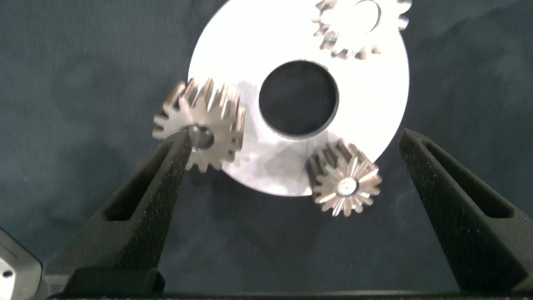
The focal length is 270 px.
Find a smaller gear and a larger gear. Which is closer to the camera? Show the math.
Smaller gear: pixel (345, 178), depth ≈ 16.4 cm
Larger gear: pixel (358, 22), depth ≈ 12.8 cm
Depths: 12.8 < 16.4
Closer to the camera: larger gear
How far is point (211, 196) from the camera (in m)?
0.205
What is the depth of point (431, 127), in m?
0.189
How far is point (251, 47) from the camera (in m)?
0.158
